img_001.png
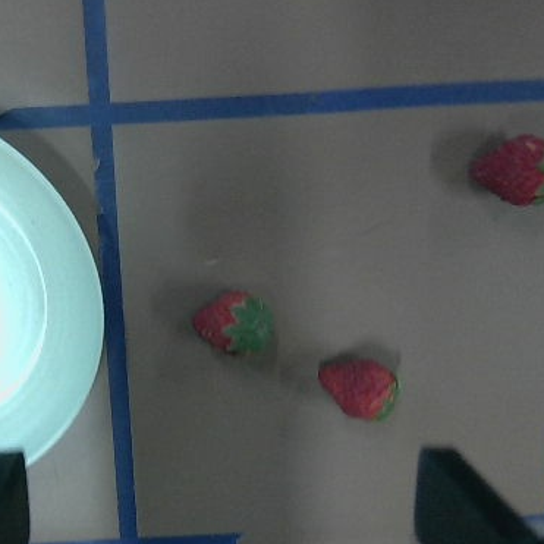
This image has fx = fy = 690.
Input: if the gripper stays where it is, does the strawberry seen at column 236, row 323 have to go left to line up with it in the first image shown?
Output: Yes
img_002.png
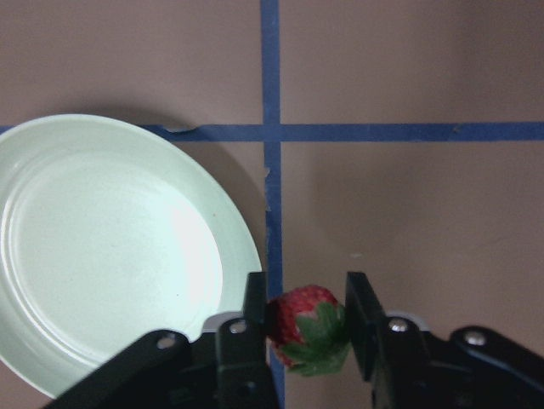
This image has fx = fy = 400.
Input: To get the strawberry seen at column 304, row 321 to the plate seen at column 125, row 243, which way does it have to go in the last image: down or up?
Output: Up
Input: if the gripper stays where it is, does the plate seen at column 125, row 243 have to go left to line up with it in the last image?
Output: No
